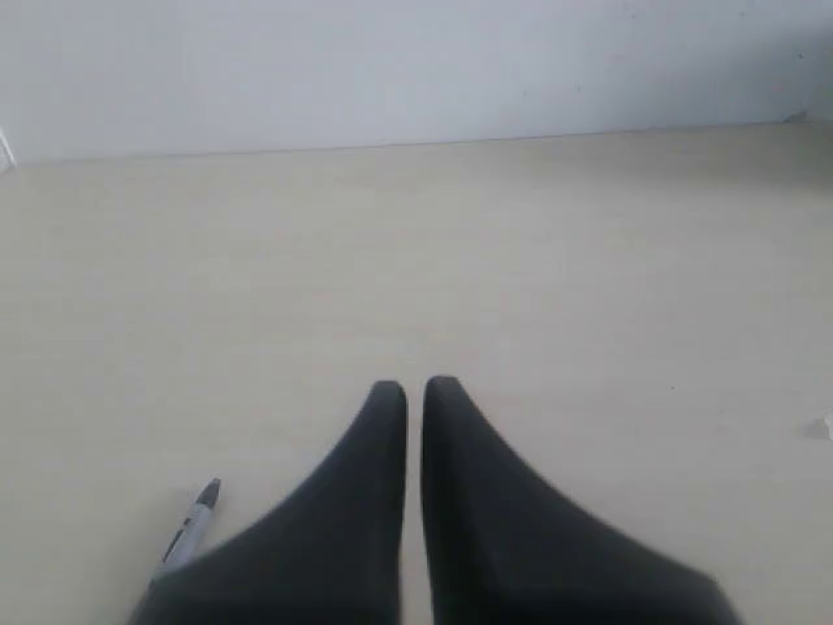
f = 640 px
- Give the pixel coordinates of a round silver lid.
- I can't find the round silver lid in this picture.
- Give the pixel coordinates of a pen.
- (193,525)
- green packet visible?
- No.
